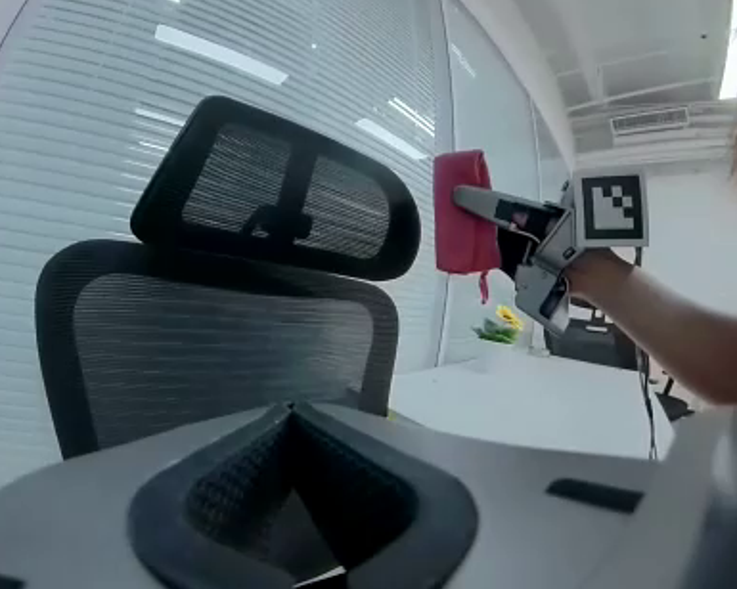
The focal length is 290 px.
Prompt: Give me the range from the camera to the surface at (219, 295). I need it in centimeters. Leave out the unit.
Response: 32

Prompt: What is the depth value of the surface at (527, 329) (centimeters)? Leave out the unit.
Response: 154

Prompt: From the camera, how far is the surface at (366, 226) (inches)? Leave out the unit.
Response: 15

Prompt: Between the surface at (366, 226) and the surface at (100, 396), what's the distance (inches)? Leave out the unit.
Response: 15

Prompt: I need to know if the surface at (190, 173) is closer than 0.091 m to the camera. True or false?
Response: false

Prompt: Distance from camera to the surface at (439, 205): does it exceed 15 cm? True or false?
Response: true

